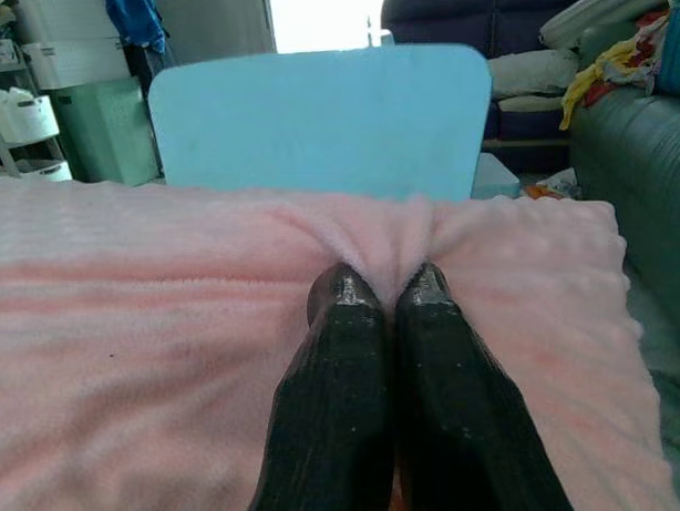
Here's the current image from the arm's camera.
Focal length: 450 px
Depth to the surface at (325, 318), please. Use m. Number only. 0.074
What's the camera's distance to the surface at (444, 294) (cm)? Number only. 8.2
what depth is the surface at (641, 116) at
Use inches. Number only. 41.9
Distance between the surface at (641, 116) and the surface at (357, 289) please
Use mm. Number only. 1260
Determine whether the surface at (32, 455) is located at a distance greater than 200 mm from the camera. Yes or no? no
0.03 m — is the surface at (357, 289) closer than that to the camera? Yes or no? no
